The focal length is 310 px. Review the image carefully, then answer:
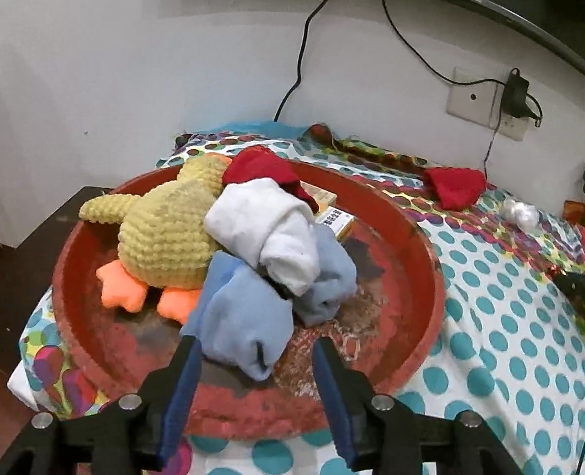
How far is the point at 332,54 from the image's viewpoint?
1.421 ft

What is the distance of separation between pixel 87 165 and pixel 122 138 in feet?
0.50

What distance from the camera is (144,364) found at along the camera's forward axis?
0.18m

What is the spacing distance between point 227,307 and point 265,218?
2.28 inches

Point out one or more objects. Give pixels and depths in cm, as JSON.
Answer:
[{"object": "light blue sock", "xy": [243, 310], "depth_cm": 17.5}, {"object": "red tray", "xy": [420, 266], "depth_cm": 25.9}]

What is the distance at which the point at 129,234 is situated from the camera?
0.20 metres

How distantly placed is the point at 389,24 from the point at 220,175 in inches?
14.69

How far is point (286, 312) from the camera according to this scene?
182mm

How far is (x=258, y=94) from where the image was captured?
0.49m

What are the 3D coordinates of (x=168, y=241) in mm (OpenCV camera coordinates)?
(-81, 2, 190)

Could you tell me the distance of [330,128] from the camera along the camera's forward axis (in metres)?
0.51

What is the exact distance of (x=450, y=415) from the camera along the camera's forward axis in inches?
6.62

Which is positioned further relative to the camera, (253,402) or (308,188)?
(308,188)

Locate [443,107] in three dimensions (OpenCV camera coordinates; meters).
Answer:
(0.263, -0.224, 0.447)

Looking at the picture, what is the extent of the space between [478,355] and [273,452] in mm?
164

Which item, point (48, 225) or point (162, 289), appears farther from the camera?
point (48, 225)

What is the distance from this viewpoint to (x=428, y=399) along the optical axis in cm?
17.8

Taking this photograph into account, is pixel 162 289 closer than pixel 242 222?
No
